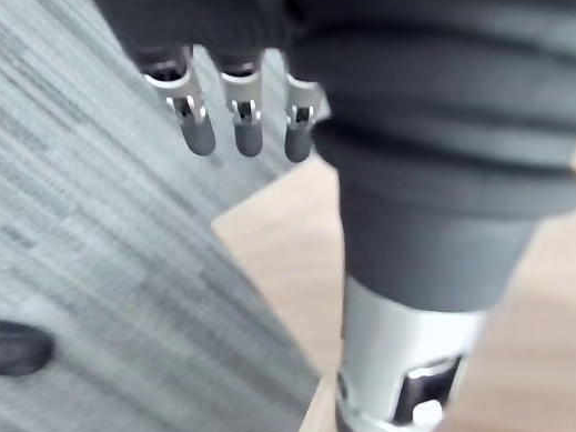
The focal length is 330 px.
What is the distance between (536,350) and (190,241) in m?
0.565

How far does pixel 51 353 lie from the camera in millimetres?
498

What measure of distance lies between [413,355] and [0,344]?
615 mm

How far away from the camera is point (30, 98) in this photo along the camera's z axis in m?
0.569

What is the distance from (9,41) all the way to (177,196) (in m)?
0.373

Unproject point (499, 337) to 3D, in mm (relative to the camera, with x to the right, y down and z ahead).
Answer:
(165, 94, 256)

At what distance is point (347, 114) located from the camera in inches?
2.05

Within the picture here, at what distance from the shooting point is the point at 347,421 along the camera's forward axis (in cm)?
7.4

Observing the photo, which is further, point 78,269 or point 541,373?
point 78,269

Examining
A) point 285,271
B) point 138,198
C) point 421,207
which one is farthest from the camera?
point 138,198

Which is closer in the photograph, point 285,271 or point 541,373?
point 541,373

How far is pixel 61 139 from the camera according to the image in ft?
1.905

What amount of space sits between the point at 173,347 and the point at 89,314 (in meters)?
0.149

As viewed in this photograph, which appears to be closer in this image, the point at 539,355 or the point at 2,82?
the point at 539,355

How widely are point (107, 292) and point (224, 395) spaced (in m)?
0.284

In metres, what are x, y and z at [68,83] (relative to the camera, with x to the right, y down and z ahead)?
(-0.398, -0.238, 0.609)

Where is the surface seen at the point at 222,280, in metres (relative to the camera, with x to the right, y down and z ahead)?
(-0.134, 0.130, 0.672)

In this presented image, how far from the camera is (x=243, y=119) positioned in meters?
0.157

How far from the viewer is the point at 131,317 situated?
0.567 meters

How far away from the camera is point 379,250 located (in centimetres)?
5.7

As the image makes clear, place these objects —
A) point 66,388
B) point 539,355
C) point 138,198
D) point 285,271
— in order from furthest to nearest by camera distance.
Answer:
1. point 138,198
2. point 66,388
3. point 285,271
4. point 539,355

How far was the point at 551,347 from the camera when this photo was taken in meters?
0.232
